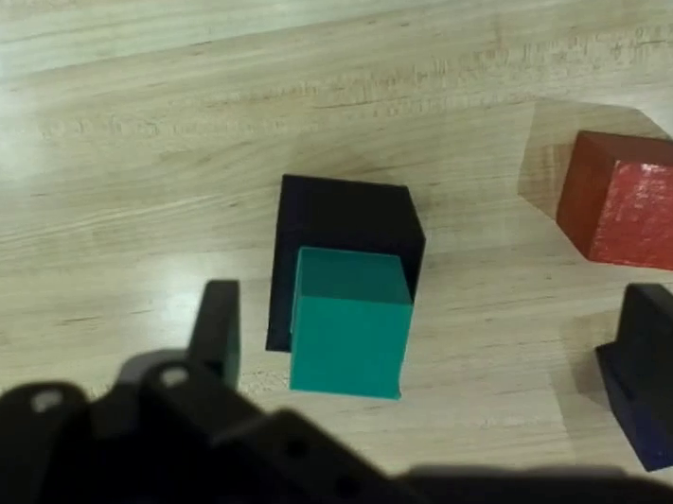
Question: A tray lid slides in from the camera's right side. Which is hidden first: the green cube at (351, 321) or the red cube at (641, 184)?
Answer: the red cube

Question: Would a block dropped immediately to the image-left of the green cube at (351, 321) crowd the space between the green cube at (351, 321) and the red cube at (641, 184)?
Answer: no

